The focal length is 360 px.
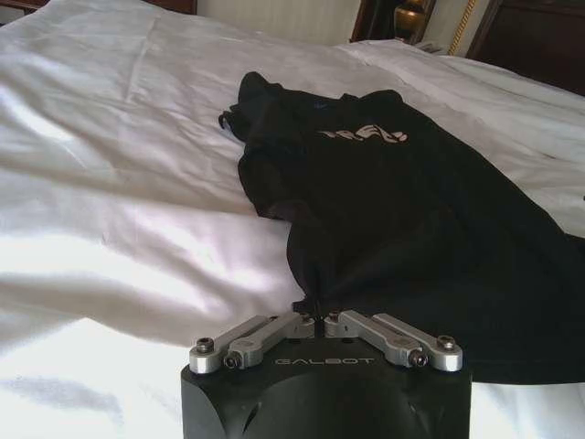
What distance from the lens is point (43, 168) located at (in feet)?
1.108

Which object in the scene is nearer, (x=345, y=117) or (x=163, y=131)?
(x=163, y=131)

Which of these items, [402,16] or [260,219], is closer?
[260,219]

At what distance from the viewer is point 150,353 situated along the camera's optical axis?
21.3 centimetres

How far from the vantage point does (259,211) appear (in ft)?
1.178

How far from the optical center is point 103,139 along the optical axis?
403 millimetres

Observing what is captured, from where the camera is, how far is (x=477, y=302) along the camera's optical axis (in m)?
0.292

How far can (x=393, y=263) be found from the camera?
30.6 centimetres

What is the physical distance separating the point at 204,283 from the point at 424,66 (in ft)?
4.198

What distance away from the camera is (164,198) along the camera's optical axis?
338 mm

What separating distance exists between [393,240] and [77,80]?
0.517 m

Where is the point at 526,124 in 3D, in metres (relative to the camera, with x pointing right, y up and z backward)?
(0.555, 0.238, -0.851)

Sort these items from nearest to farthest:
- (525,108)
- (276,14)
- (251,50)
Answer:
(525,108) < (251,50) < (276,14)

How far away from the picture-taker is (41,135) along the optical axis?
38.3 centimetres

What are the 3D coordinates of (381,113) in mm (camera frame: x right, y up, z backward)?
(175, 221, -716)

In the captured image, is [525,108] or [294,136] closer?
[294,136]

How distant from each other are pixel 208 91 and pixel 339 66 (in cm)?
67.4

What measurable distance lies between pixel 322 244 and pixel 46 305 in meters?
0.191

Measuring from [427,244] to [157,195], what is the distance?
10.25 inches

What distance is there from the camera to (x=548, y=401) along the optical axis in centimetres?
25.3

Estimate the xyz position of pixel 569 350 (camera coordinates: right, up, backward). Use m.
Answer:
(0.205, -0.094, -0.266)

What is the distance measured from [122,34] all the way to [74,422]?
929 mm

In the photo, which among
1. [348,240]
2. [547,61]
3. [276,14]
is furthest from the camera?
[276,14]
